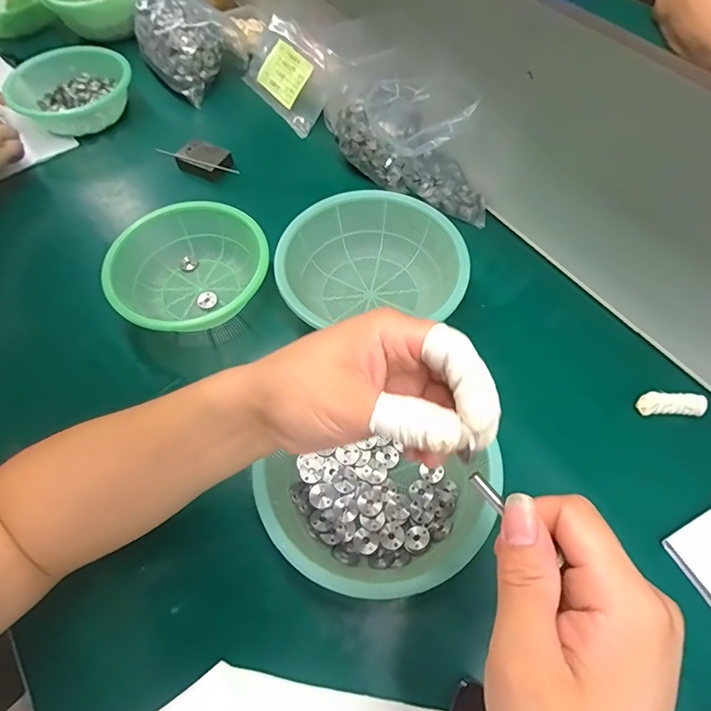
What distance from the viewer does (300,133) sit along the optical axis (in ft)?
2.199

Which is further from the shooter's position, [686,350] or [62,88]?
[62,88]

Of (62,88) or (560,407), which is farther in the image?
(62,88)

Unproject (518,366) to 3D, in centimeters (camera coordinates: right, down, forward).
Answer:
(16.5, 1.1, 46.7)

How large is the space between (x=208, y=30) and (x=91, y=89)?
197 millimetres

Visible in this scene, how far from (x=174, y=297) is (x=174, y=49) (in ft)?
1.349

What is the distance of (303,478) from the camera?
1.313 feet

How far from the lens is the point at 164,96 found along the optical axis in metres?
0.691

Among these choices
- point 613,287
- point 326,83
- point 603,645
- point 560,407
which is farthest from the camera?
point 326,83

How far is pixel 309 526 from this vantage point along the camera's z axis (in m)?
0.381

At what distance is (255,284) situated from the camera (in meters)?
0.465

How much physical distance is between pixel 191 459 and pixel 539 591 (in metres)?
0.199

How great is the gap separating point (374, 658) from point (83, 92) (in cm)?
81.5

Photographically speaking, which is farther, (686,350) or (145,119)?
(145,119)

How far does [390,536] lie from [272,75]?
656mm

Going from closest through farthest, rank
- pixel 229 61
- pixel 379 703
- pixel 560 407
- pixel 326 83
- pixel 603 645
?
pixel 603 645
pixel 379 703
pixel 560 407
pixel 326 83
pixel 229 61

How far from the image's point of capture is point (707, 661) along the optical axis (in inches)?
13.56

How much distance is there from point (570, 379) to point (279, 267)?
31.0 centimetres

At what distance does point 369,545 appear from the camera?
376mm

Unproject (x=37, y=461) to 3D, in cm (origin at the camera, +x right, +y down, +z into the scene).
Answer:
(-21.5, 7.2, 31.2)

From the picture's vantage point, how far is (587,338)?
0.487m

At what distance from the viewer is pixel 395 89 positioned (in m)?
0.494

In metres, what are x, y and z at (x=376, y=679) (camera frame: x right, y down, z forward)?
(0.015, 0.237, 0.338)
